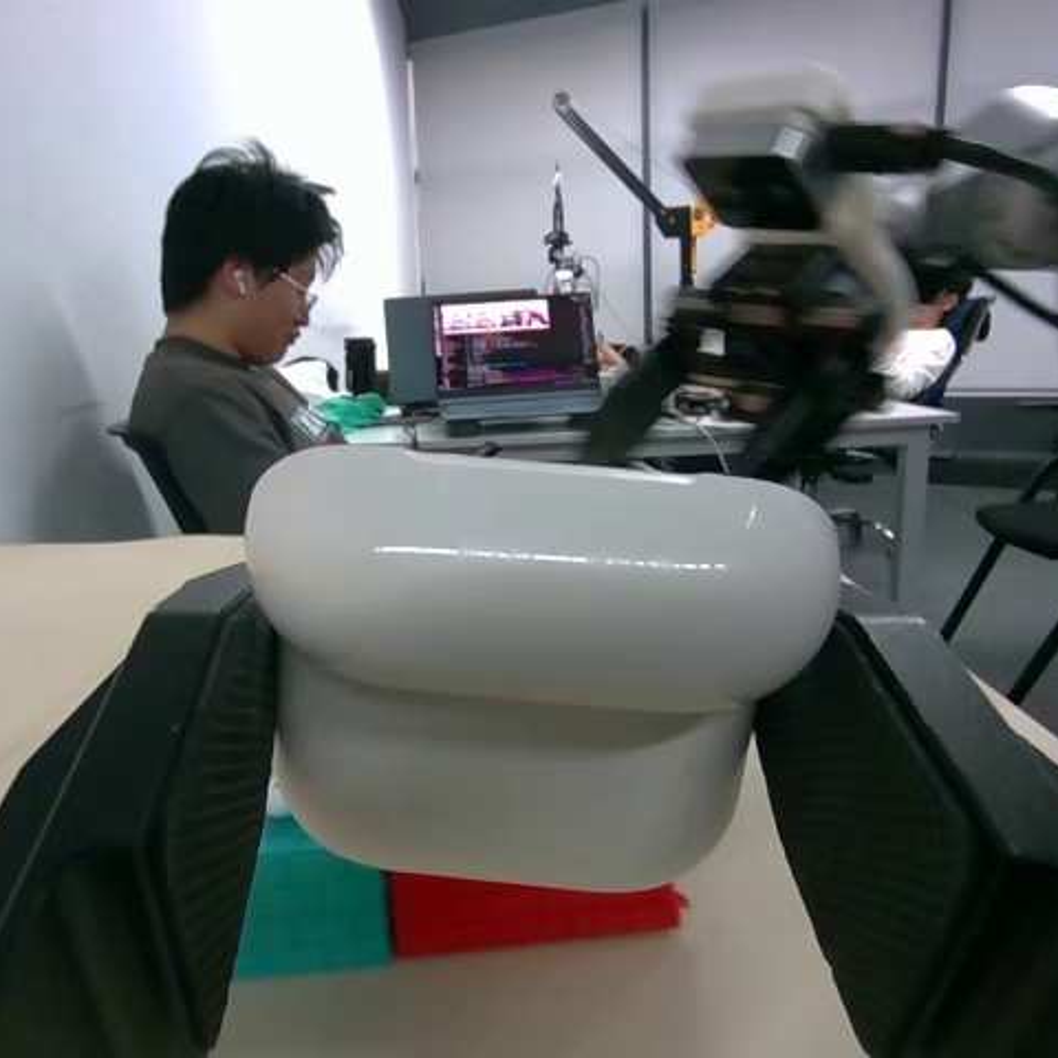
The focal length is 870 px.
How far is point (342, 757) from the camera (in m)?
0.086
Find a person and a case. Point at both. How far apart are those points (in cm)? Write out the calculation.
Person: at (241, 355), depth: about 110.1 cm
Case: at (538, 640), depth: about 7.4 cm
Gap across the image: about 35.0 cm
Depth gap = 110.1 - 7.4 = 102.7 cm
Total distance = sqrt(gap across the image^2 + depth gap^2) = sqrt(35.0^2 + 102.7^2) = 108.5 cm
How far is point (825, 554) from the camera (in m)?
0.077
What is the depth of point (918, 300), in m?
0.349
